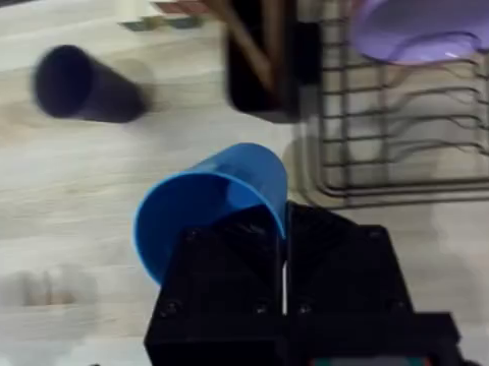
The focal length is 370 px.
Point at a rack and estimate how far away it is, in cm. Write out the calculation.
Position in the image: (472, 128)
Edge pixels: (447, 34), (447, 200)
Apparent span = 200 − 34 = 166 px
Real span ≈ 17.4 cm
Distance from the camera = focal length × real span ÷ apparent span = 370 × 17.4 ÷ 166 = 38.8 cm
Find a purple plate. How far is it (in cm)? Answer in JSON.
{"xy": [406, 31], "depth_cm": 36.4}
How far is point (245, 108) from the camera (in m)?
0.340
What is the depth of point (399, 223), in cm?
41.6
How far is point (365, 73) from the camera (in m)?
0.421
